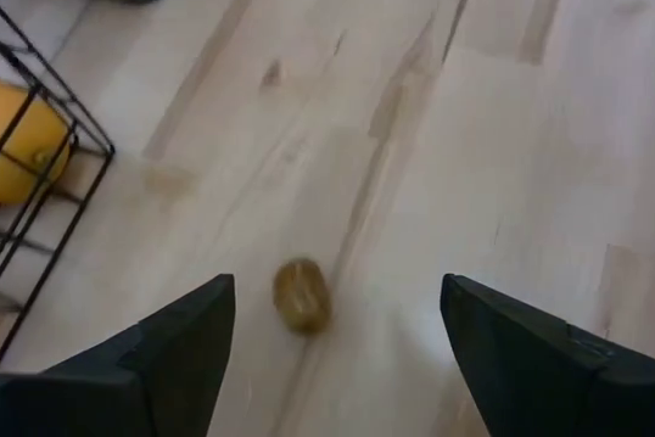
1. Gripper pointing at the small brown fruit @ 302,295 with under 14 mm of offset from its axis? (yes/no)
No
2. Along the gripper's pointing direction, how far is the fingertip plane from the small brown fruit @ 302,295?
4.0 cm
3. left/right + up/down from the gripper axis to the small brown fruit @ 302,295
Left by 1.1 cm / down by 2.5 cm
